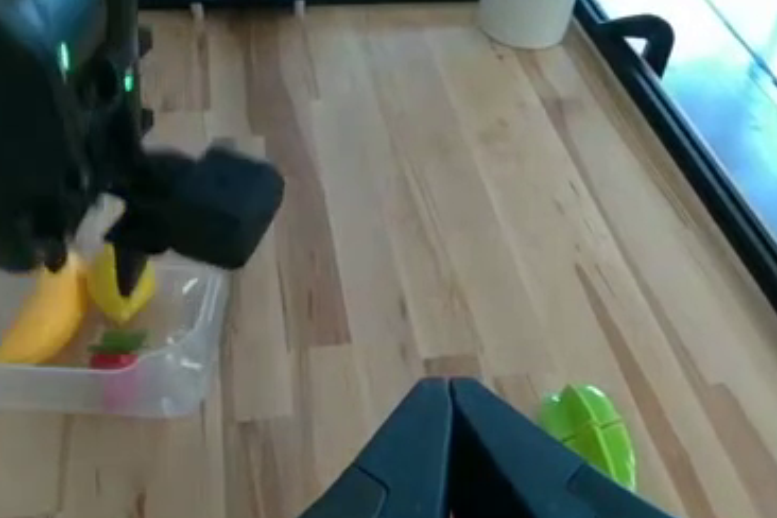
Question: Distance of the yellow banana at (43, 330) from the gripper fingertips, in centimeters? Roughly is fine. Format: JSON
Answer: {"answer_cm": 39}

